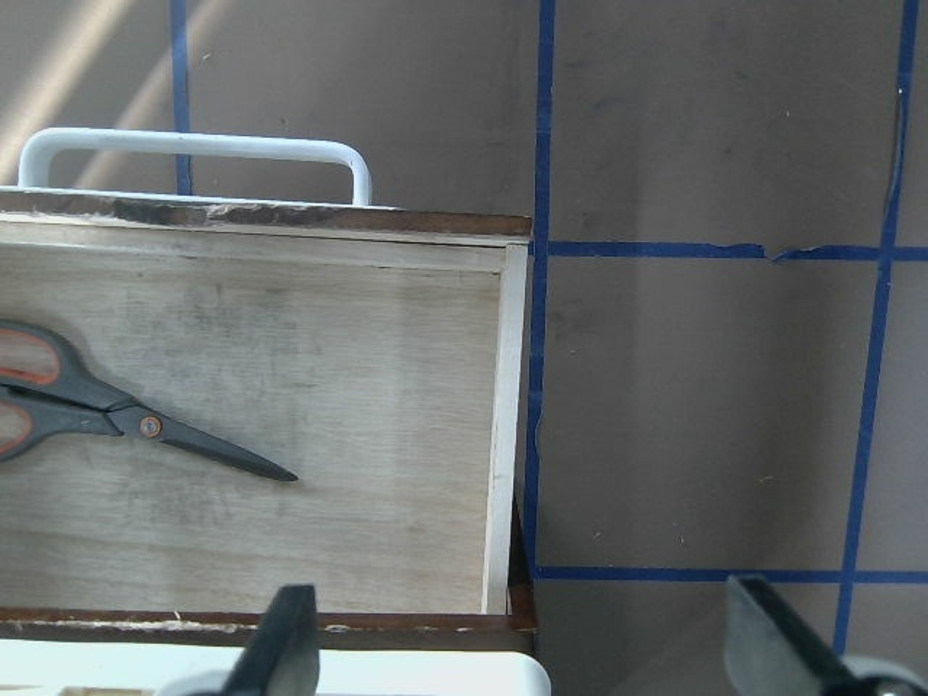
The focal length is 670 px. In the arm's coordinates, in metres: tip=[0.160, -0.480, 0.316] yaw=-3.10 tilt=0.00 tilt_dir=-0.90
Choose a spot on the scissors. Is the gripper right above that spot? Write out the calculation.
Scissors: at (102, 413)
Where the gripper would land: (496, 439)
Gap right in the image: about -0.205 m
Gap up in the image: about 0.011 m
Image right, in the arm's axes = (cos(yaw), sin(yaw)) = (cos(-3.10), sin(-3.10)) = (-0.999, -0.042)
Image up, in the arm's axes = (-sin(yaw), cos(yaw)) = (0.042, -0.999)
Move = gap right * image right + gap up * image up = -0.205 * (-0.999, -0.042) + 0.011 * (0.042, -0.999) = (0.205, -0.002) m
Target = tip + move = (0.160, -0.480) + (0.205, -0.002) = (0.365, -0.482) m
Length of the move = sqrt(0.205^2 + (-0.002)^2) = 0.205 m
Lined up (within 0.02 m)? 0.205 >= 0.02, so no
